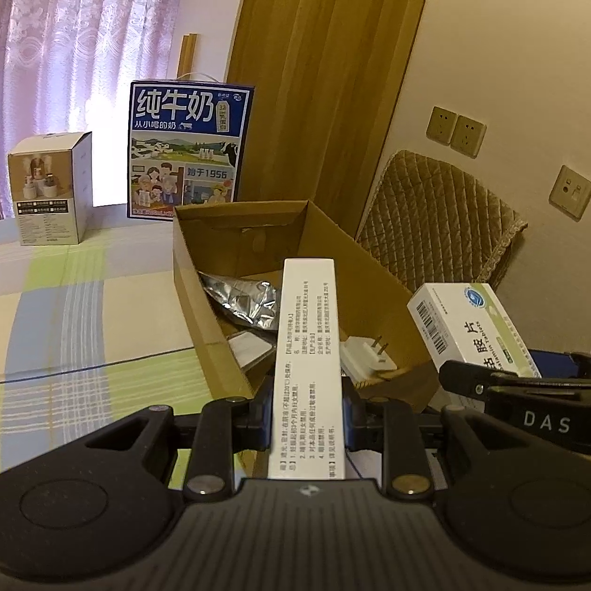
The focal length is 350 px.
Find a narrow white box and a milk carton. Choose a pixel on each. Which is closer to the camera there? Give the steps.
Narrow white box: at (309, 357), depth ≈ 13.4 cm
Milk carton: at (189, 151), depth ≈ 56.9 cm
Comparison: 13.4 < 56.9
Closer: narrow white box
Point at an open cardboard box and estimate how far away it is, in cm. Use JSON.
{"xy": [203, 301], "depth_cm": 30.4}
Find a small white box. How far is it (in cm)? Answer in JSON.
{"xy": [50, 193], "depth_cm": 45.2}
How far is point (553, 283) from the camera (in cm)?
61.8
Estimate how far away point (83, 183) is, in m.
0.522
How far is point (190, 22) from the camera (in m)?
0.832
